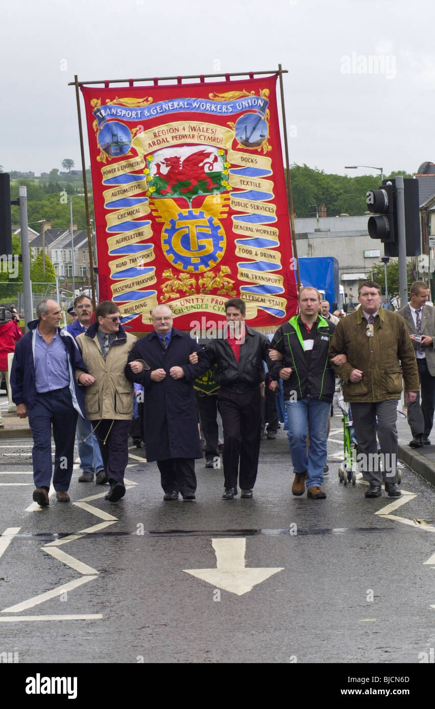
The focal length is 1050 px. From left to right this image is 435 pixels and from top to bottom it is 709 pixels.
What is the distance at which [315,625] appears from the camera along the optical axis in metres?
5.47

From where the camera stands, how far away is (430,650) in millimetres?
4973

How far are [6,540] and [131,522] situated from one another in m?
1.10

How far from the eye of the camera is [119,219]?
40.0ft

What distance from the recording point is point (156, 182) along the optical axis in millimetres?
12047

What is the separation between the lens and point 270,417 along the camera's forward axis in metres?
13.8

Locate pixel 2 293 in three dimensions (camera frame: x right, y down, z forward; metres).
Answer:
(-6.97, -1.98, 34.09)

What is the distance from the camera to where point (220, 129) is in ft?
39.5

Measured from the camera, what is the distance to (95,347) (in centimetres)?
980

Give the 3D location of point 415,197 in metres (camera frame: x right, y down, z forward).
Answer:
(2.30, -1.83, 12.22)

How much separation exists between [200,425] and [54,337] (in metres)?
3.20

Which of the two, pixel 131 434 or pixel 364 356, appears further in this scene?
pixel 131 434

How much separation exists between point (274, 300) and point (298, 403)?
9.57ft

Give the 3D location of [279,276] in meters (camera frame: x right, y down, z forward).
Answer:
(0.72, -0.91, 12.23)

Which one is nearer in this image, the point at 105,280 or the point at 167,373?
the point at 167,373

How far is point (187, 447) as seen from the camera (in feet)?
31.0

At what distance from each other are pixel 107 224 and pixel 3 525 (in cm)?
467

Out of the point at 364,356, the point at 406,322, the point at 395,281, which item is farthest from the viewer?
the point at 395,281

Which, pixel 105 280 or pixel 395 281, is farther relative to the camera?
pixel 395 281

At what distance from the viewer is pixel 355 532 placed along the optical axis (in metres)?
7.84

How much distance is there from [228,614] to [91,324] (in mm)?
4805

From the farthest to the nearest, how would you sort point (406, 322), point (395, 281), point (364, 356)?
1. point (395, 281)
2. point (406, 322)
3. point (364, 356)

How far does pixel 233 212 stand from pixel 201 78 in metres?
1.62
